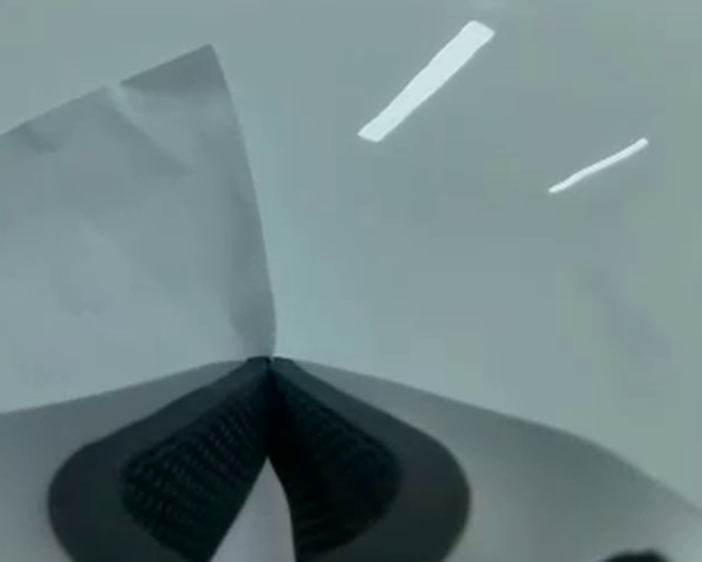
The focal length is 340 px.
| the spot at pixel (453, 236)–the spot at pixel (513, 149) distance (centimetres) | 6 |
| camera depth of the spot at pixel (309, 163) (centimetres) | 15 |
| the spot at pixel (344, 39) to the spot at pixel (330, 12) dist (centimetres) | 3 |
